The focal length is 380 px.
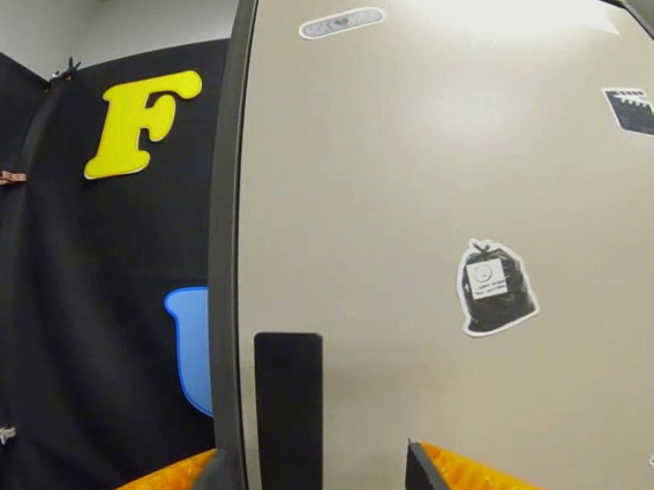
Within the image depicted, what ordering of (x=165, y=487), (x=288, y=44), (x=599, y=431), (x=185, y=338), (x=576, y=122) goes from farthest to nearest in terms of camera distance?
(x=185, y=338), (x=288, y=44), (x=576, y=122), (x=599, y=431), (x=165, y=487)

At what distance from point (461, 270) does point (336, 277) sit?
0.206ft

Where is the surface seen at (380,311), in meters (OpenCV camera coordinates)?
(0.026, 0.037, 0.176)

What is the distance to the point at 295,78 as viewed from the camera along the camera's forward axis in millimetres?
211

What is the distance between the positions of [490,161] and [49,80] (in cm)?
112.2

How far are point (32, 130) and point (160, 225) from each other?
0.502 m

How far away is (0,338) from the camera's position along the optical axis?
49.5cm

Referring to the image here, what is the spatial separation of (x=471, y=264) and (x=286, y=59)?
18.3cm

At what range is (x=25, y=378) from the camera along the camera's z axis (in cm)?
50.3

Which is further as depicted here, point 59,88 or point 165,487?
point 59,88

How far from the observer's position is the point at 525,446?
0.149 meters

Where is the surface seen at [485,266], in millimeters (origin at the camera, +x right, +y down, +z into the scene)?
(79, 11, 172)

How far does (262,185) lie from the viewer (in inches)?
7.87

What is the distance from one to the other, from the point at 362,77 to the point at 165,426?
29.57 inches

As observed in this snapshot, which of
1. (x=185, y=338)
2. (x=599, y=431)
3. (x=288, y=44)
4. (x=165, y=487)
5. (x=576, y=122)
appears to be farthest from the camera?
(x=185, y=338)

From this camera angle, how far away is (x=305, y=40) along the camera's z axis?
0.217 m

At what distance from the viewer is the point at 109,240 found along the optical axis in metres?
0.690

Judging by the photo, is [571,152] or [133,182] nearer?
[571,152]

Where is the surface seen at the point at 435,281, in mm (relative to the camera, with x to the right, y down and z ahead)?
(53, 20, 175)

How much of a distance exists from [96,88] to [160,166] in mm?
381

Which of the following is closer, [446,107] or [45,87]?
[446,107]

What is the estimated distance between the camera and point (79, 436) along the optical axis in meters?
0.532

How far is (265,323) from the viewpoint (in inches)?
7.25
